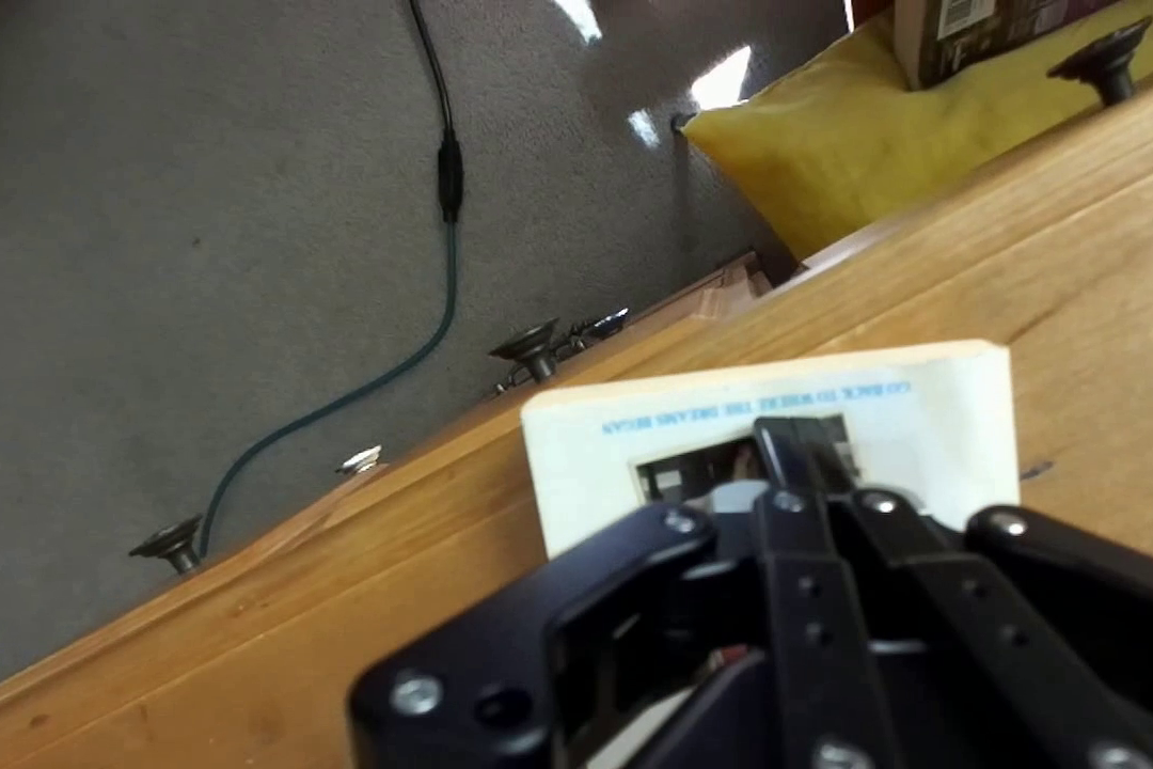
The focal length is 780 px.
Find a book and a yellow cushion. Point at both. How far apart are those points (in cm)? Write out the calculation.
Book: pixel (638, 441), depth ~ 17.5 cm
Yellow cushion: pixel (842, 145), depth ~ 41.2 cm
Gap across the image ~ 17.5 cm
Depth gap = 41.2 - 17.5 = 23.7 cm
Total distance = sqrt(gap across the image**2 + depth gap**2) = sqrt(17.5**2 + 23.7**2) = 29.5 cm
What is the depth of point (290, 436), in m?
1.037
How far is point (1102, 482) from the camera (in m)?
0.184
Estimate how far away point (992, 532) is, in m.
0.118
